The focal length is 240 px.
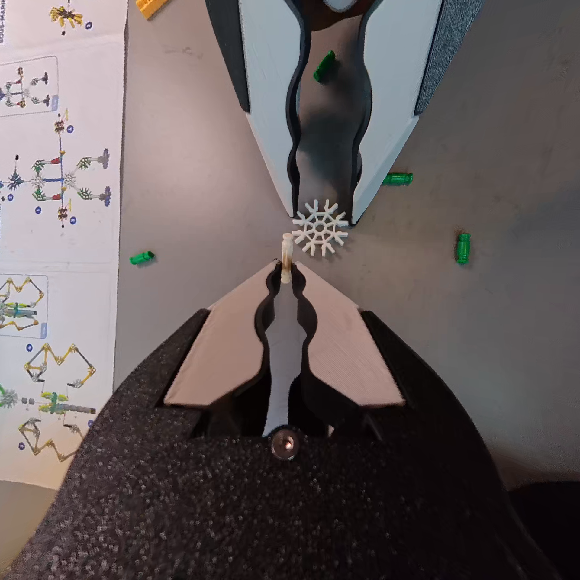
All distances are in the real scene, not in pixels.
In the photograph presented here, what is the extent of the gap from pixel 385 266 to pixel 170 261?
0.522 feet

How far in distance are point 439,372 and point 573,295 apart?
0.087 meters

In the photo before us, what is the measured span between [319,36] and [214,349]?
0.220 meters

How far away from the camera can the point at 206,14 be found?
184 millimetres

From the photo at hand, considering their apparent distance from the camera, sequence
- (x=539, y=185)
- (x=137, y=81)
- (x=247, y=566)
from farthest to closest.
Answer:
(x=137, y=81)
(x=539, y=185)
(x=247, y=566)

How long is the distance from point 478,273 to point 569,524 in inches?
5.50

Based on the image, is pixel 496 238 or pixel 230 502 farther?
pixel 496 238

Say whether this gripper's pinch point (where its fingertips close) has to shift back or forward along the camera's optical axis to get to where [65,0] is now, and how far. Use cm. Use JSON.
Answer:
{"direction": "forward", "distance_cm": 5.4}

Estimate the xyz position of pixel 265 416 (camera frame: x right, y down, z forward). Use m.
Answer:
(-0.017, 0.090, 0.174)

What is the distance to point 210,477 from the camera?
47mm

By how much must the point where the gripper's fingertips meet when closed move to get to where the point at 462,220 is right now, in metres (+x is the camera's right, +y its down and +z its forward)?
(0.109, -0.030, 0.000)

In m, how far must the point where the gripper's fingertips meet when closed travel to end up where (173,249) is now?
0.100

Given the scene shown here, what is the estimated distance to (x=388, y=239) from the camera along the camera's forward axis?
161 mm

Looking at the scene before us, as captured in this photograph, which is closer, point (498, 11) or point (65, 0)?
point (498, 11)

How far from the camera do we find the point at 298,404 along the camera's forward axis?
0.561 feet

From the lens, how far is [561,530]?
0.129 metres

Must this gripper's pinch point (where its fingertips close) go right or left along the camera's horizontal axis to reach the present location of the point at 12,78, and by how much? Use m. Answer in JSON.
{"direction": "left", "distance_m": 0.245}

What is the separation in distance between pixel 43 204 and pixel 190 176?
14.0cm

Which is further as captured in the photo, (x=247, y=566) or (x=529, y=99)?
(x=529, y=99)

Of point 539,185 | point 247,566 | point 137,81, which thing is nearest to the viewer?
point 247,566

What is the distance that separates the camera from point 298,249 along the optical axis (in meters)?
0.172

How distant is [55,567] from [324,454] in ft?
0.152

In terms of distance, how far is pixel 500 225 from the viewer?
5.87 inches

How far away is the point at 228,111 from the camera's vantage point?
0.595 ft

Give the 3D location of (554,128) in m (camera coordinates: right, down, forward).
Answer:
(0.156, -0.095, 0.144)

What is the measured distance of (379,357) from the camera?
77mm

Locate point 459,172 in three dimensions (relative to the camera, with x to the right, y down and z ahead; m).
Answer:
(0.107, -0.074, 0.153)
